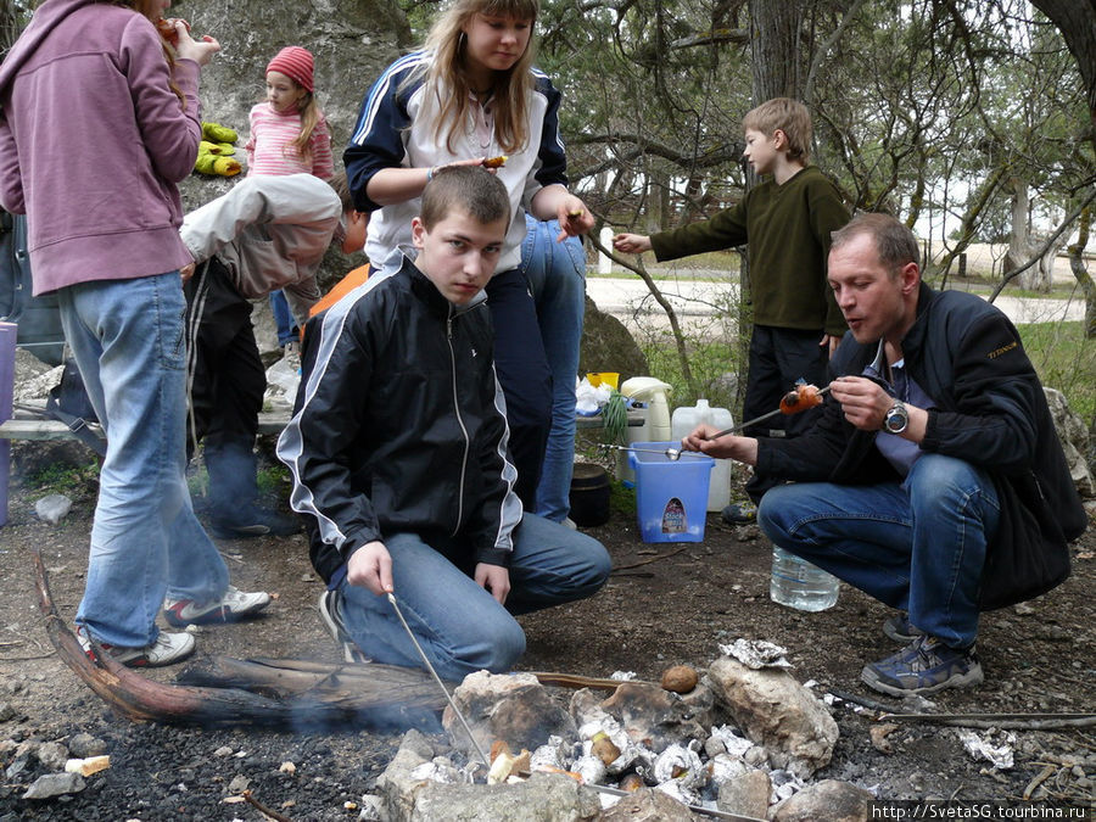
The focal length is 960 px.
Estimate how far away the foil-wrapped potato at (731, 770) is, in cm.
207.4
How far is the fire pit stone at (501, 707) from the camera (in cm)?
215.2
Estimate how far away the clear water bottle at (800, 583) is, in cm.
353.1
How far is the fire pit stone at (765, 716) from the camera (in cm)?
219.3
